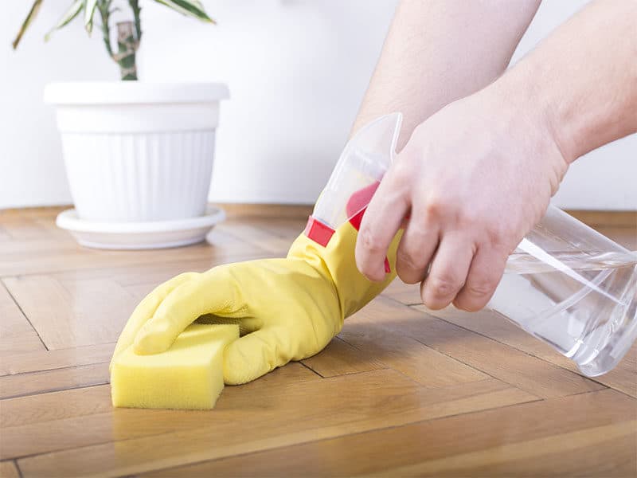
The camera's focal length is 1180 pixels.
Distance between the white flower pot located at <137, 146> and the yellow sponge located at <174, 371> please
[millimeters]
569 millimeters
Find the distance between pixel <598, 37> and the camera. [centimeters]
64.7 centimeters
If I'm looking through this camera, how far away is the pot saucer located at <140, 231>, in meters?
1.217 meters
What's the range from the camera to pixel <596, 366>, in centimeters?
75.5 centimeters
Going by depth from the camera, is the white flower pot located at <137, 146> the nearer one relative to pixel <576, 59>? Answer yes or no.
no
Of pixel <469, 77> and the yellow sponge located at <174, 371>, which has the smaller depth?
the yellow sponge located at <174, 371>
